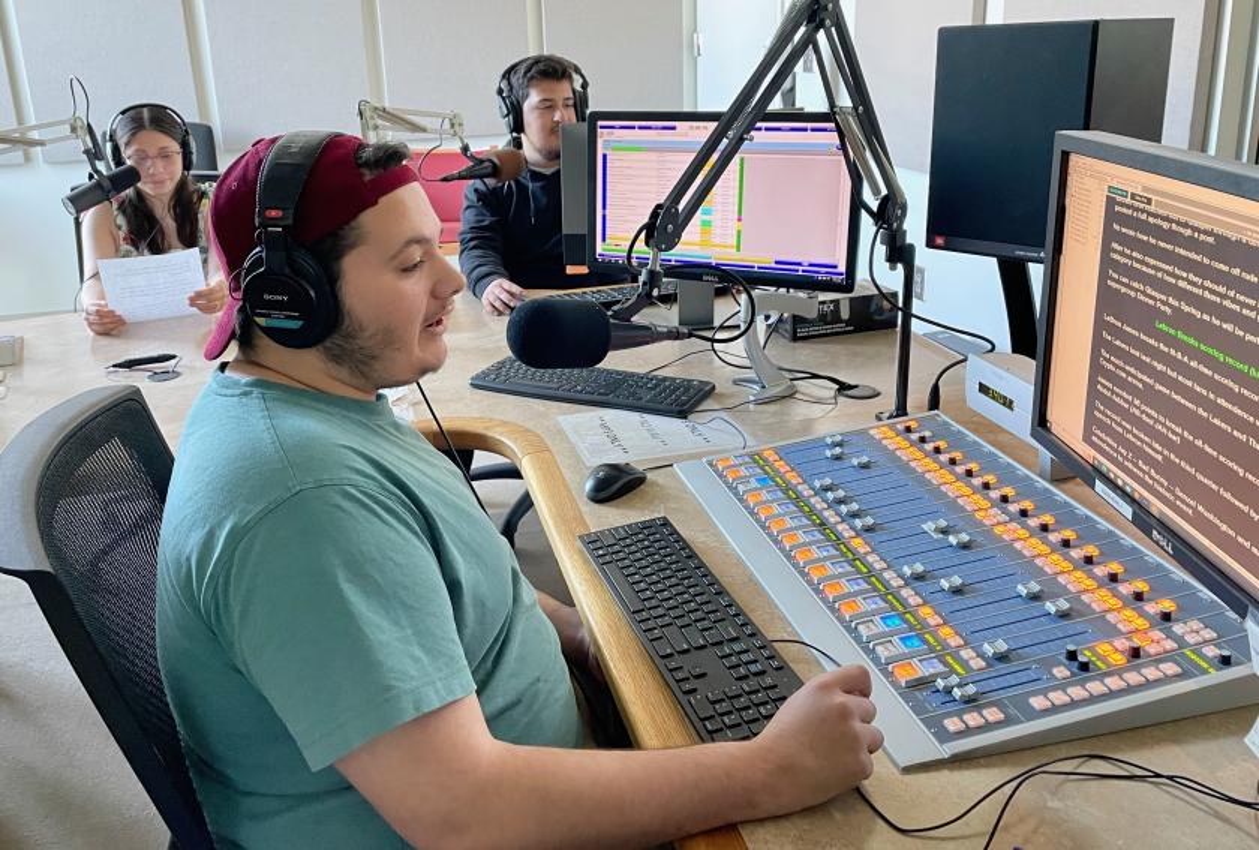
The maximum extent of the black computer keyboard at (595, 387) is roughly 0.37 m.
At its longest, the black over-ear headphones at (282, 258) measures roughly 0.23 m.
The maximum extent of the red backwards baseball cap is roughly 0.30 m.
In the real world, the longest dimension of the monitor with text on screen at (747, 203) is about 0.45 m.
